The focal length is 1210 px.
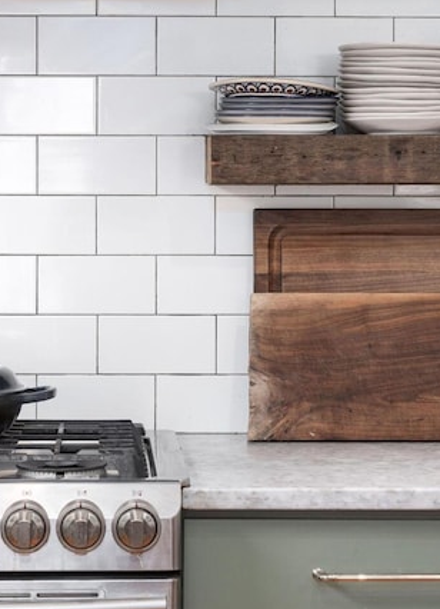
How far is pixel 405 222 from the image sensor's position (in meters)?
2.47

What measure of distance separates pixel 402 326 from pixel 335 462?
368 mm

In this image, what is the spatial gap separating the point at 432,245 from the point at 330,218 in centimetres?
21

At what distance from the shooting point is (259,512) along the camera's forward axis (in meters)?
1.89

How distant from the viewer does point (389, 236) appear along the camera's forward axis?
2.47 metres

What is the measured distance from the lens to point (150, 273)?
96.8 inches

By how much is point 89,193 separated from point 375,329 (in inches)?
24.9

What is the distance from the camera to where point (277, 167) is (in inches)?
89.6

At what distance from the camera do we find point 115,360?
8.05ft

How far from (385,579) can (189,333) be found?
76 cm

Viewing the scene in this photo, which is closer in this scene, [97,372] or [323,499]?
[323,499]

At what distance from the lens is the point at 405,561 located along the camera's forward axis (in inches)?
74.9

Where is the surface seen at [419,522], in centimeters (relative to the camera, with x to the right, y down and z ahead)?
(31, 34, 191)

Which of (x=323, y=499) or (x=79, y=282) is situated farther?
(x=79, y=282)

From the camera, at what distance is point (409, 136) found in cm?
229

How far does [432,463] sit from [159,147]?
836 mm

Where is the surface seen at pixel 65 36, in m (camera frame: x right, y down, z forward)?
(-0.31, -0.54, 2.41)

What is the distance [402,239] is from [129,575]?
0.99 meters

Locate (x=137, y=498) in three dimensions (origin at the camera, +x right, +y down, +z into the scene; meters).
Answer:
(-0.12, 0.29, 1.80)

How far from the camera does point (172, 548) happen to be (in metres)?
1.81
